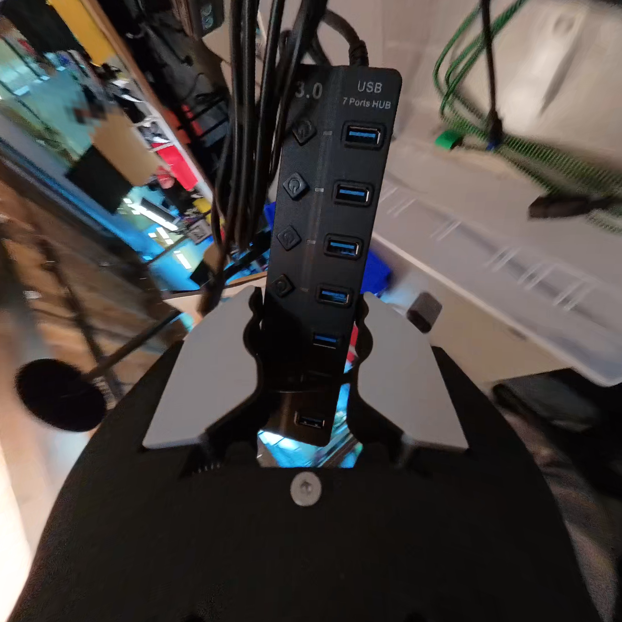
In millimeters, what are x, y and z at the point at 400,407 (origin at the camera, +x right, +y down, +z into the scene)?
(24, 26, 70)

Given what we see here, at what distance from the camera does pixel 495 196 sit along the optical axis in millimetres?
211

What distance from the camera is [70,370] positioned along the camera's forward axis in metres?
1.270

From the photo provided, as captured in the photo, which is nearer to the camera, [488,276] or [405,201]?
[488,276]

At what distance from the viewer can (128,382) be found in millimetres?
4254

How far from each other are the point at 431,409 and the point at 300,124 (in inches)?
4.40

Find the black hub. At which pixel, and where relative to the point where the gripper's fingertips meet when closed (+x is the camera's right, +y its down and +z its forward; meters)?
(331, 215), offset (0.010, -0.032, -0.034)

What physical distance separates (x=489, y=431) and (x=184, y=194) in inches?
111.88

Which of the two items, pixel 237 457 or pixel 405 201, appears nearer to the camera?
pixel 237 457

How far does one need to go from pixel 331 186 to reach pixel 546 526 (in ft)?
0.375

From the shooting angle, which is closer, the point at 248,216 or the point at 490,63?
the point at 248,216

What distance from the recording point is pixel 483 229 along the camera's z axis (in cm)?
20.3

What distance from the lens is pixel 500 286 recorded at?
0.182 metres

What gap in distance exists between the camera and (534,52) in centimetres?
15.4

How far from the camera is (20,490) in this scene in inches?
63.53

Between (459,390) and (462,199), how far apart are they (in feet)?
0.673

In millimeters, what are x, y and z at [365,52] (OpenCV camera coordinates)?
(22, -102, 103)

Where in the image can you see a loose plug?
(422, 311)

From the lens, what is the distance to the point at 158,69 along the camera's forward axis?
4.247 ft

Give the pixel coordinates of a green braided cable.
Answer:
(525,148)
